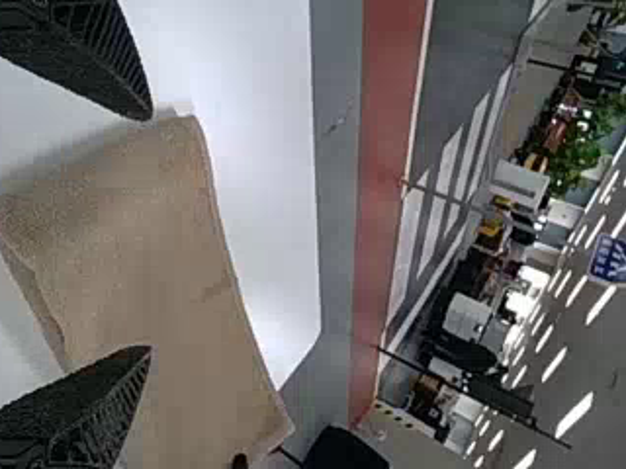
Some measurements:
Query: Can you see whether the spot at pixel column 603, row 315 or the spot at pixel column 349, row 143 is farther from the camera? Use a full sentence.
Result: Of the two, the spot at pixel column 603, row 315 and the spot at pixel column 349, row 143, the farther is the spot at pixel column 603, row 315.
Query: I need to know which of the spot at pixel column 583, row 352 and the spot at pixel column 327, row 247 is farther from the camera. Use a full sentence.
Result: Given the spot at pixel column 583, row 352 and the spot at pixel column 327, row 247, the farther one from the lens is the spot at pixel column 583, row 352.
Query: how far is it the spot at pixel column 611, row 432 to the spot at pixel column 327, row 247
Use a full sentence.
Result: The segment joining the spot at pixel column 611, row 432 and the spot at pixel column 327, row 247 has a length of 13.6ft.
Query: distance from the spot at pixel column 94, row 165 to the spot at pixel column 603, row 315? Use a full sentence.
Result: As the crow flies, the spot at pixel column 94, row 165 to the spot at pixel column 603, row 315 is 25.5ft.
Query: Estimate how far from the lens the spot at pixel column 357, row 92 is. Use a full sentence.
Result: The distance between the lens and the spot at pixel column 357, row 92 is 7.9ft.
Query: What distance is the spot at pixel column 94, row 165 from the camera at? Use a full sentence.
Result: The distance between the lens and the spot at pixel column 94, row 165 is 1.1ft.
